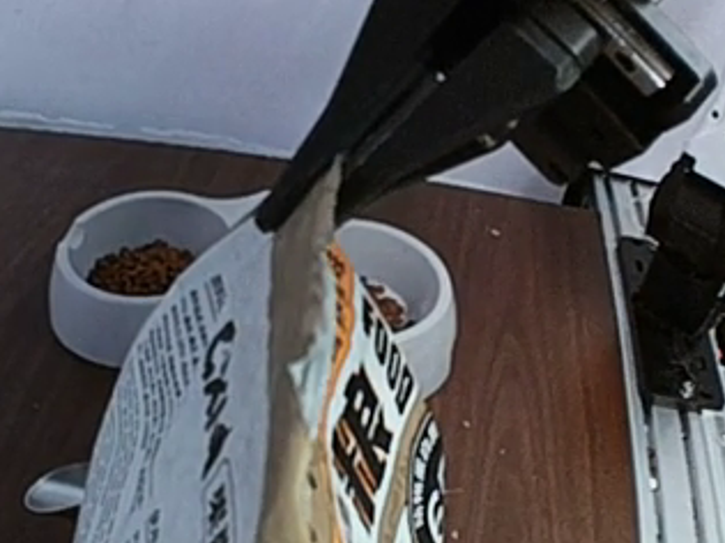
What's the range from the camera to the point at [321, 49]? Approximately 29.6 inches.
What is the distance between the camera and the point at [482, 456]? I'd estimate 19.6 inches.
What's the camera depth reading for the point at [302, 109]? Maybe 31.3 inches.
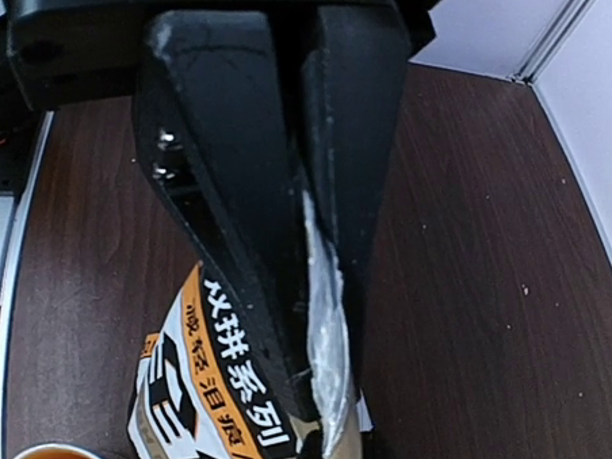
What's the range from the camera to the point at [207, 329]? Approximately 5.2 inches.
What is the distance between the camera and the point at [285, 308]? I'd estimate 3.2 inches.
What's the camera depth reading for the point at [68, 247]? Maybe 15.4 inches.
